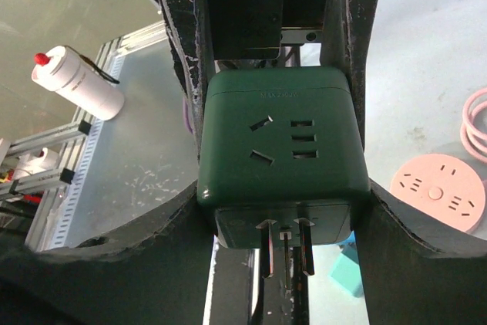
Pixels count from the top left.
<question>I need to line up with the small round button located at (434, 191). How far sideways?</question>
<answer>169 millimetres right.</answer>
